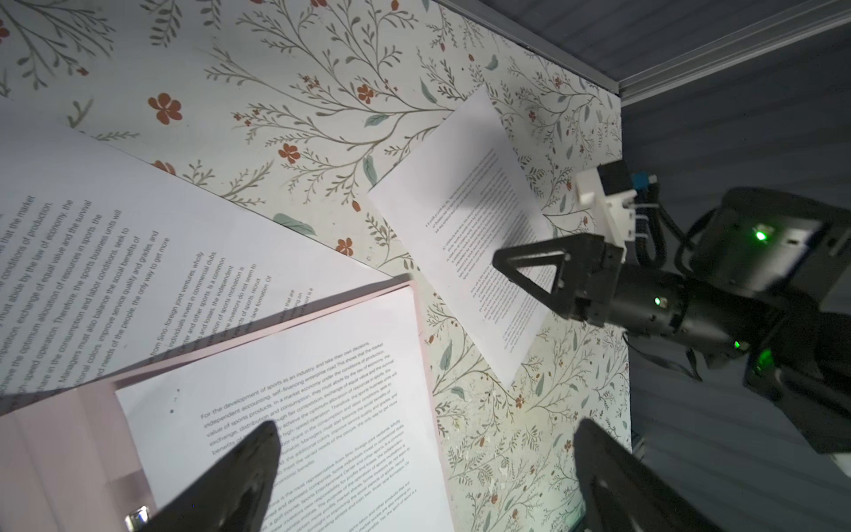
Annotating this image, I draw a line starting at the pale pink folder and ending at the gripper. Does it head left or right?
right
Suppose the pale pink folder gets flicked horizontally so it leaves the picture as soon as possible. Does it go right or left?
left
